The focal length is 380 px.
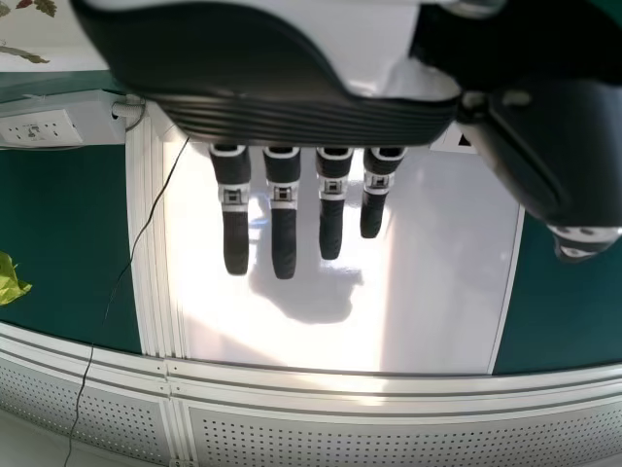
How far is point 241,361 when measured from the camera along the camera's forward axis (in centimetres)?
68.6

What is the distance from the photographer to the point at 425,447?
0.712 meters

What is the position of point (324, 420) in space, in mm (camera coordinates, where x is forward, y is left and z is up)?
(702, -11, -398)

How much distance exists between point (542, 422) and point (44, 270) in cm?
114.7

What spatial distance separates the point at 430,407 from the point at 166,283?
1.846 feet

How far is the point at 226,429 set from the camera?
723 millimetres

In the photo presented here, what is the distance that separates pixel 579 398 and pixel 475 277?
438 mm

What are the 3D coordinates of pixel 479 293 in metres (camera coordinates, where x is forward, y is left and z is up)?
(0.636, -0.286, -0.126)

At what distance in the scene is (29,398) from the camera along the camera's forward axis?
76.0 cm

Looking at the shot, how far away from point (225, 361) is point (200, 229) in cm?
26.1

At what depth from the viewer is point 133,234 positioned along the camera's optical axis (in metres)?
0.655

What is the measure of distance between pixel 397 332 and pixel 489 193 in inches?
11.43

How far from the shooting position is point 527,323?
2.125ft

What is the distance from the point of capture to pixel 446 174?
1.961ft

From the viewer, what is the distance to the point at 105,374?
71.3cm

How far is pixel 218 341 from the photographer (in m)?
0.681

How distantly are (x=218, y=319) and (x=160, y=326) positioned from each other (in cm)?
12.4

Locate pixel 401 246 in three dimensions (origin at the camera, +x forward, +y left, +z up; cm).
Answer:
(62.4, -13.8, -4.0)
